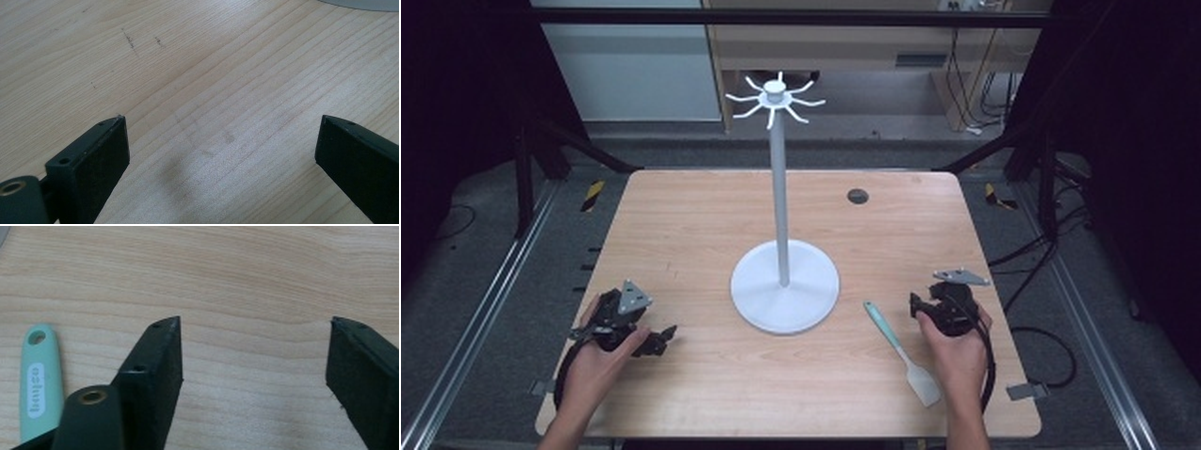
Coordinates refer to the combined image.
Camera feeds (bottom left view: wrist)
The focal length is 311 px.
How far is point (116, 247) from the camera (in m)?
0.181
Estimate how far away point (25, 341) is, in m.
0.145
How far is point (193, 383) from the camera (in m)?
0.144
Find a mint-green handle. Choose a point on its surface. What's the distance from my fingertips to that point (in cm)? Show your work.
Where the fingertips would meet: at (253, 338), depth ≈ 11.2 cm
Mint-green handle: at (40, 380), depth ≈ 13.4 cm
Ahead = object depth - fingertip depth = 13.4 - 11.2 = 2.2 cm
Right of the fingertips ≈ -9.0 cm
Down from the fingertips ≈ 2.0 cm
Total distance = √(ahead² + right² + down²) = √(2.2² + (-9.0)² + 2.0²) = 9.5 cm
